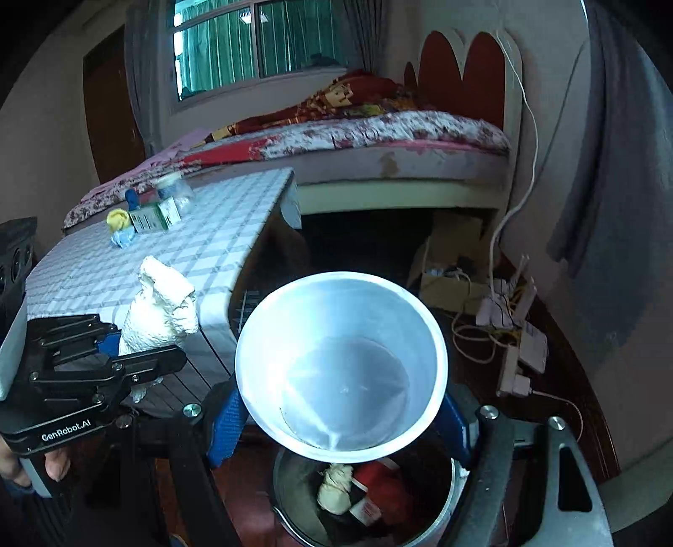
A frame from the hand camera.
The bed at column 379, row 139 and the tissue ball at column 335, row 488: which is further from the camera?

The bed is farther.

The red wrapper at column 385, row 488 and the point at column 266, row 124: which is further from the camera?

The point at column 266, row 124 is farther.

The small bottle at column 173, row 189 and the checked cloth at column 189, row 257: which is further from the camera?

The small bottle is farther.

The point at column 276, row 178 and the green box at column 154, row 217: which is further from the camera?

The point at column 276, row 178 is farther.

